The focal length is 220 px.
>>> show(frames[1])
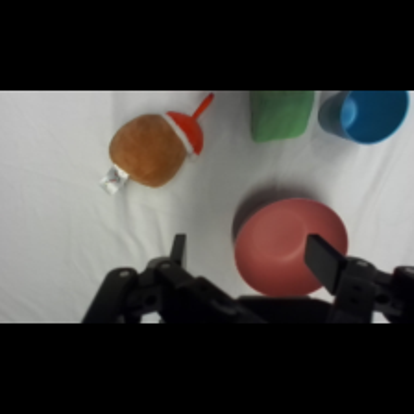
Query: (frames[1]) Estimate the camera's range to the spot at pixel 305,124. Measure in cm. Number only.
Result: 32.7
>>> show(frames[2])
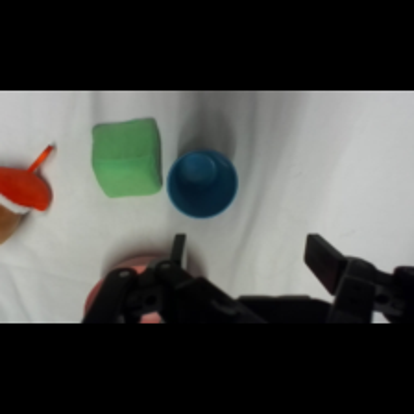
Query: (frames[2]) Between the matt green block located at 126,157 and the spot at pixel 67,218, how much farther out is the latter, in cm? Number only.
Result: 6.0
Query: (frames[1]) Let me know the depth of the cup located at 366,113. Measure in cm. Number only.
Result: 32.5
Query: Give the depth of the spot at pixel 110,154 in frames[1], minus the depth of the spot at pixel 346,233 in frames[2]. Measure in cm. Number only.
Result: -7.1
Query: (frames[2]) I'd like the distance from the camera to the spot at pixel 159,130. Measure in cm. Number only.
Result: 30.1
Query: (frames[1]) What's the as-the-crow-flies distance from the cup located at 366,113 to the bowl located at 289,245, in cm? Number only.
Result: 23.7
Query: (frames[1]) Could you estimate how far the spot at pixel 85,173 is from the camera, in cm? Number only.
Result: 38.2
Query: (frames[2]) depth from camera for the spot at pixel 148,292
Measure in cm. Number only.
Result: 9.8
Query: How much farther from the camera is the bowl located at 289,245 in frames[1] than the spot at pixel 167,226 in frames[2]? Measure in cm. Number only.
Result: 6.4
